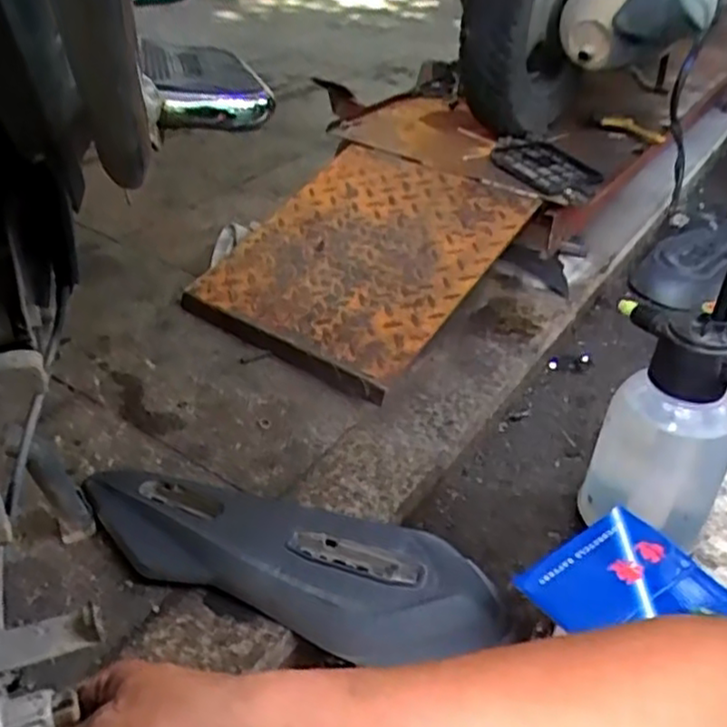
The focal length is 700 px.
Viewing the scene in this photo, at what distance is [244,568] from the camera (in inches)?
25.35

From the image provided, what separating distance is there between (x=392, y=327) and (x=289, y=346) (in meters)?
0.137

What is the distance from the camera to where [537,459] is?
0.872 meters

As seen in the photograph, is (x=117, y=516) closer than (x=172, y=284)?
Yes

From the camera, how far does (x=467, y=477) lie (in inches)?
33.46

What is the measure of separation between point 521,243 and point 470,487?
48.0 cm

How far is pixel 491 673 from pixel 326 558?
0.372 m

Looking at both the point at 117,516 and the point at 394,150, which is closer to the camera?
the point at 117,516

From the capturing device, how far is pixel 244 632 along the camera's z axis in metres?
0.622

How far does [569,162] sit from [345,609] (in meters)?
0.846

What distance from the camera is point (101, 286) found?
1051mm

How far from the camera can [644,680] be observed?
291 millimetres

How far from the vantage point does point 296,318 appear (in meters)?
0.949

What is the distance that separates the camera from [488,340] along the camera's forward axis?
100.1 centimetres

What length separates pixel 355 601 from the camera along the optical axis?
0.627 m

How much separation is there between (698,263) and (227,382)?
86.1 cm

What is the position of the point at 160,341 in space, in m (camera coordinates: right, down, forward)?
(-0.278, -0.030, 0.957)

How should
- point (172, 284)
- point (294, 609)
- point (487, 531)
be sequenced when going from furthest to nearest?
point (172, 284) > point (487, 531) > point (294, 609)

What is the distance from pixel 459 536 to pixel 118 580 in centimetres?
36.5

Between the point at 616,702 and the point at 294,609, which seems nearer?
the point at 616,702

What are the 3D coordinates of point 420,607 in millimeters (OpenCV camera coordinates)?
(51, 219, 627)

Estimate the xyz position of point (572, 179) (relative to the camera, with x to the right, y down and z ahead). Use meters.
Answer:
(0.329, -0.289, 1.099)

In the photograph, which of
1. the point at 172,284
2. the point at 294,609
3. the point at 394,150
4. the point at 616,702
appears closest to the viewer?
the point at 616,702
